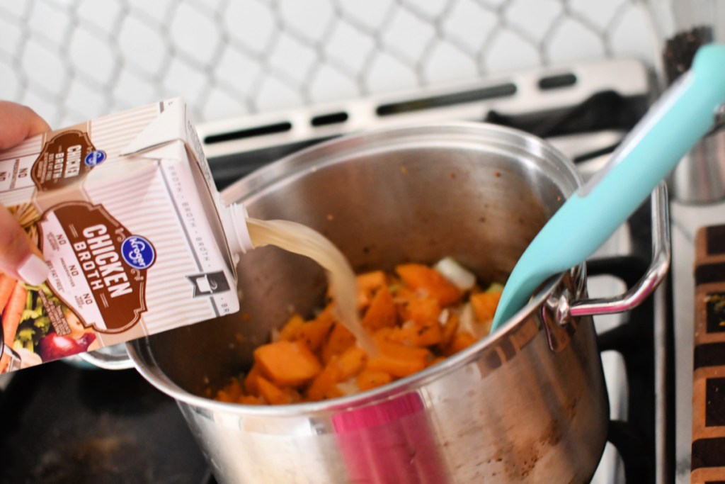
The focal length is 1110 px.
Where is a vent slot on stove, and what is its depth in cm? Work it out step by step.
Pixel: (447, 100)
Opposite edges: (375, 110), (515, 88)
Span in the image = √((515 - 375)² + (110 - 88)²) = 142 px
Physical span ≈ 10.2 cm
Distance = focal length × physical span / span in the image = 1110 × 10.2 / 142 = 79.7 cm
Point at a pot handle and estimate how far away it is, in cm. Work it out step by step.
Pixel: (648, 276)
Opposite edges: (563, 320), (665, 185)
Span in the image = √((665 - 563)² + (320 - 185)²) = 169 px
Physical span ≈ 8.2 cm
Distance = focal length × physical span / span in the image = 1110 × 8.2 / 169 = 53.9 cm
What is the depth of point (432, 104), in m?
0.808
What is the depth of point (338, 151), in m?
0.705
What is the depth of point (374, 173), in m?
0.711
